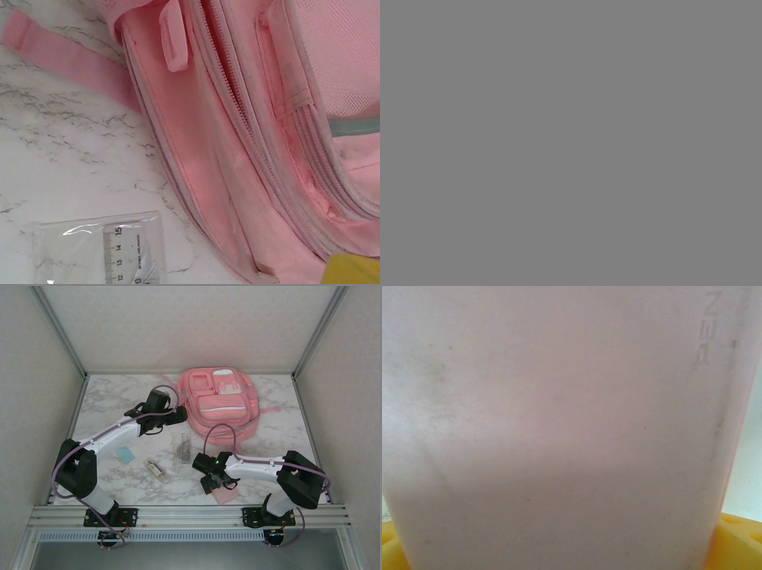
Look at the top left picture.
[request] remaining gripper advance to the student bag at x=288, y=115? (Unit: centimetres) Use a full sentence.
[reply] The axial distance from the jaws to the student bag at x=288, y=115 is 9.8 centimetres.
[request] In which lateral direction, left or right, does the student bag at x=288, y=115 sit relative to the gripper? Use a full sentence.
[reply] To center on the student bag at x=288, y=115, the arm must translate right.
